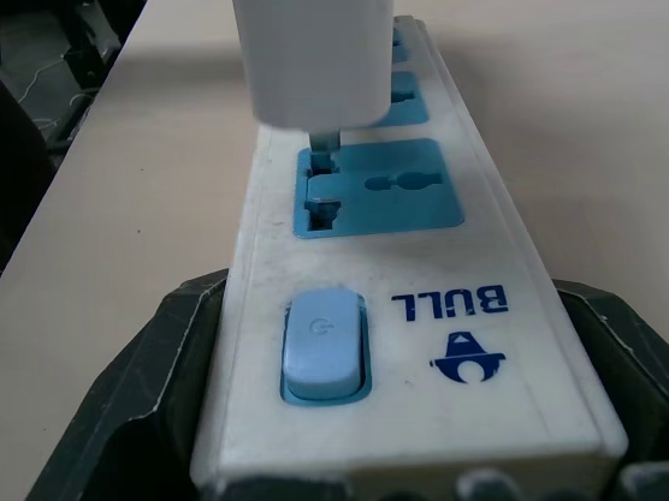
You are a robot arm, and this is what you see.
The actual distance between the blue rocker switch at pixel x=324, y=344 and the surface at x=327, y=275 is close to 0.015 metres.
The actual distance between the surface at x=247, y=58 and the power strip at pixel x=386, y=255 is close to 0.039 metres.
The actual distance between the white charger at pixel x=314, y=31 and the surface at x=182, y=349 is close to 0.048 metres.
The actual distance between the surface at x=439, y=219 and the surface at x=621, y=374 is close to 0.037 metres.
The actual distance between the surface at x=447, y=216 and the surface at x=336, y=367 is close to 0.037 metres.
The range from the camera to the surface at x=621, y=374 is 0.065 metres.
